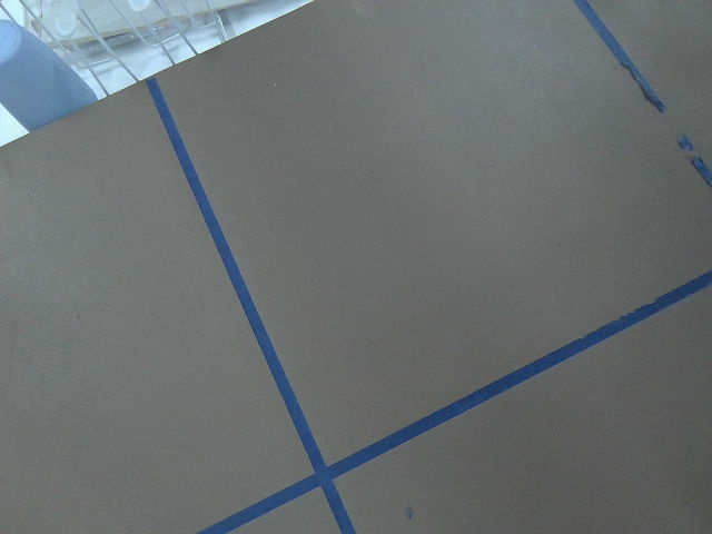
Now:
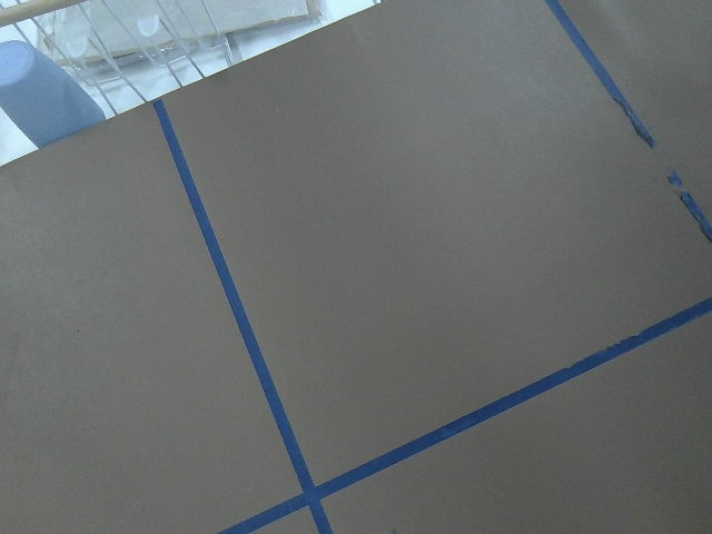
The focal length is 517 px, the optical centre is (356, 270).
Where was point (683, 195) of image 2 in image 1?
[695, 159]
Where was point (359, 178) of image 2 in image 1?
[362, 152]
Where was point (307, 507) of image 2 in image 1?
[319, 488]
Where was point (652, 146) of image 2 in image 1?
[661, 110]
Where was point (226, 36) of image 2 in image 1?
[219, 13]
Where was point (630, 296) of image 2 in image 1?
[643, 264]
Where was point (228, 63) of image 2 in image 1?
[221, 40]
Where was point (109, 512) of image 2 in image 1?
[117, 500]
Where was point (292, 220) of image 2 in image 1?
[293, 198]
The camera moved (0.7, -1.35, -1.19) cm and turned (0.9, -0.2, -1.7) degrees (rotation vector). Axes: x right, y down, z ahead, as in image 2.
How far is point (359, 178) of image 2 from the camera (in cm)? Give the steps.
In image 1: (362, 152)
Lens distortion: small
With the camera's turn undone = (362, 152) rotated by (-0.9, 0.2, 1.7) degrees = (367, 161)
Parallax in y = 161 - 178 = -17 px
Pixels from centre = 161 - 270 = -109 px
Depth = (focal length * move down - pixels from centre * move ahead) / parallax = (517 * (-1.35) - (-109) * (-1.19)) / (-17) = (-697.95 - 129.71) / (-17) = -827.66 / (-17) = 48.7 cm
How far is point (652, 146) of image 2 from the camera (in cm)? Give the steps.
In image 1: (661, 110)
Lens distortion: small
With the camera's turn undone = (661, 110) rotated by (-0.9, 0.2, 1.7) degrees = (667, 128)
Parallax in y = 128 - 146 = -18 px
Pixels from centre = 128 - 270 = -142 px
Depth = (focal length * move down - pixels from centre * move ahead) / parallax = (517 * (-1.35) - (-142) * (-1.19)) / (-18) = (-697.95 - 168.98) / (-18) = -866.93 / (-18) = 48.2 cm
